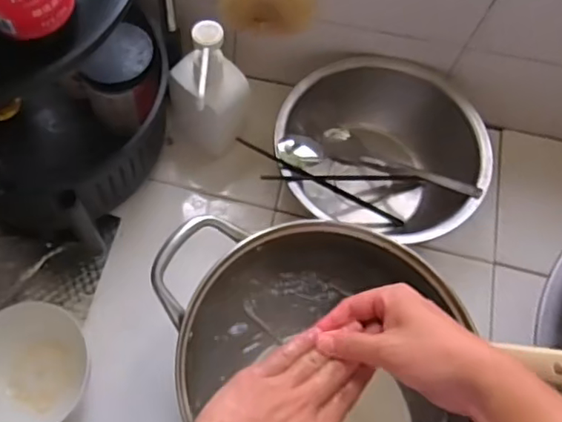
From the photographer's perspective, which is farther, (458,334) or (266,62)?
(266,62)

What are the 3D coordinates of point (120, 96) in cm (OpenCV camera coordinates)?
(-17.6, -12.5, 58.1)

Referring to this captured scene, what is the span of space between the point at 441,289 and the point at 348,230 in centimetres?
9.2

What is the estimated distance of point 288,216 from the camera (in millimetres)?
684

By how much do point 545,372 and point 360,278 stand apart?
16.7cm

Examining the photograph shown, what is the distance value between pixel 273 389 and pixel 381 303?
110mm

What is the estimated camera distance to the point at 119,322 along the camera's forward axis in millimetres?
605

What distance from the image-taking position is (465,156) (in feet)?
2.148

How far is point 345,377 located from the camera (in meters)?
0.483

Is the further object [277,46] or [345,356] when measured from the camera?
[277,46]

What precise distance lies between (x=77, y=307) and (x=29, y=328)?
5.5cm

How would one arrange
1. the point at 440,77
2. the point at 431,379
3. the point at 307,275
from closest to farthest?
the point at 431,379, the point at 307,275, the point at 440,77

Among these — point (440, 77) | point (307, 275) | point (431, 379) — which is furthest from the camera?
point (440, 77)

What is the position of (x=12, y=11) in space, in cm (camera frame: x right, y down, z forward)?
(-17.7, -13.1, 33.7)

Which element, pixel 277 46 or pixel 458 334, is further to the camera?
pixel 277 46

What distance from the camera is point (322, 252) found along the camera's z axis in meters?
0.574

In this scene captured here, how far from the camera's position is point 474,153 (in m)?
0.649

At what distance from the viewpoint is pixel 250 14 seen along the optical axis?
588 millimetres

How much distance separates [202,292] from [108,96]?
23.6 cm

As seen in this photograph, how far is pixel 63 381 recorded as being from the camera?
581mm

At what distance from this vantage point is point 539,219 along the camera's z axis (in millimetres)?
712

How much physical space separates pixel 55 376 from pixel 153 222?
0.198 m

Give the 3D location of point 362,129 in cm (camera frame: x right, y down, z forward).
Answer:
(9.3, -10.2, 70.9)
